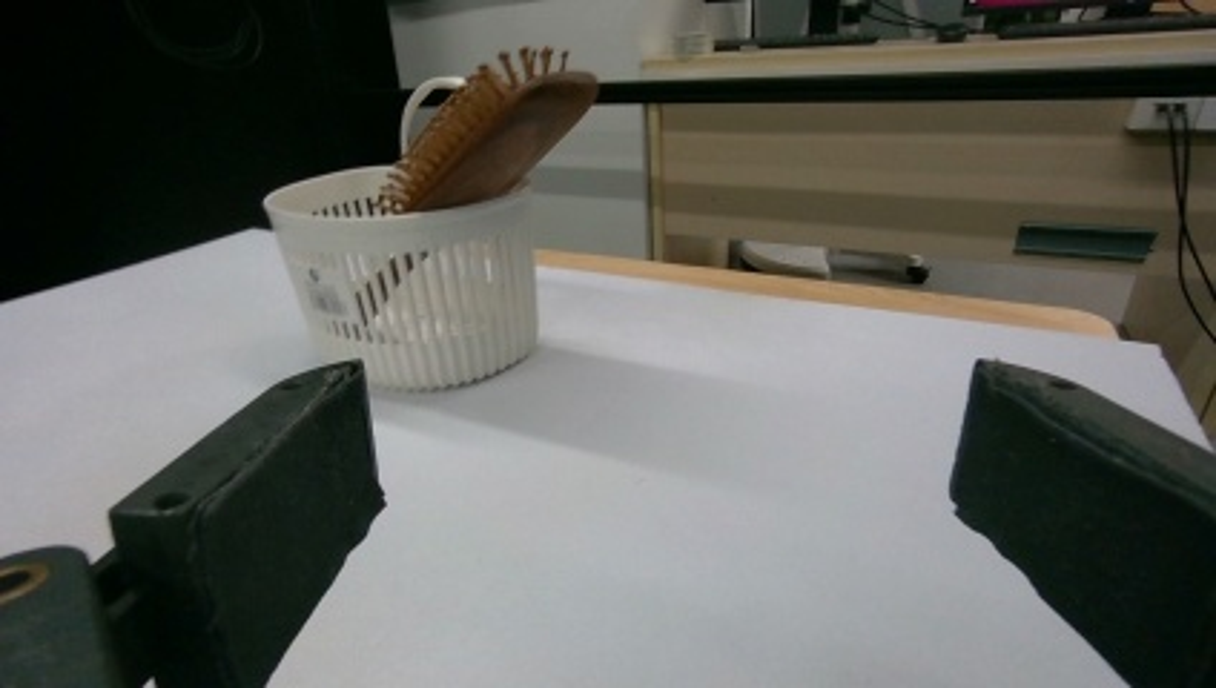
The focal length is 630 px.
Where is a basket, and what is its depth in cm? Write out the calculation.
Location: (417, 282)
Endpoints: (294, 286), (531, 268)
Apparent span = sqrt((531 - 294)**2 + (286 - 268)**2) = 238 px
Physical span ~ 12.8 cm
Distance = focal length * physical span / apparent span = 630 * 12.8 / 238 = 33.9 cm
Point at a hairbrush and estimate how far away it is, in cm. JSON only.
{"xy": [500, 121], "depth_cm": 26.6}
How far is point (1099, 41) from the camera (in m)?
1.064
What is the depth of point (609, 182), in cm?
158.4
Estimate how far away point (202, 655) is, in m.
0.062
